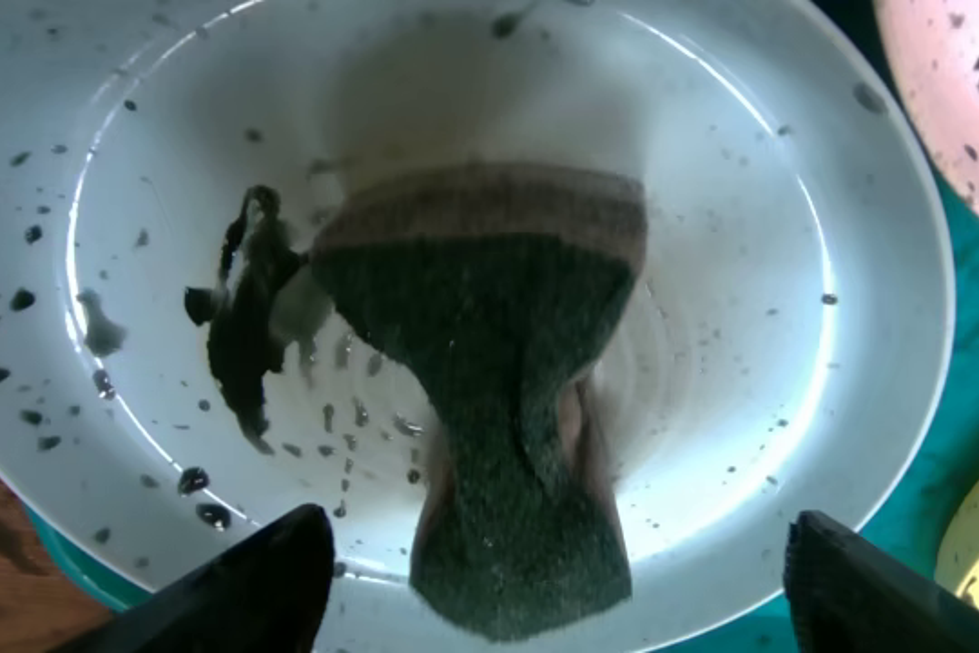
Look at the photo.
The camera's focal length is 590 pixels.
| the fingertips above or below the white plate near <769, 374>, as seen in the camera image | below |
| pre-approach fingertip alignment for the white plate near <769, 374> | right by 4.8 centimeters and up by 0.5 centimeters |
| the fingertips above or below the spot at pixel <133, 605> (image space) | above |
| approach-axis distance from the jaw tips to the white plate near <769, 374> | 4.4 centimeters |
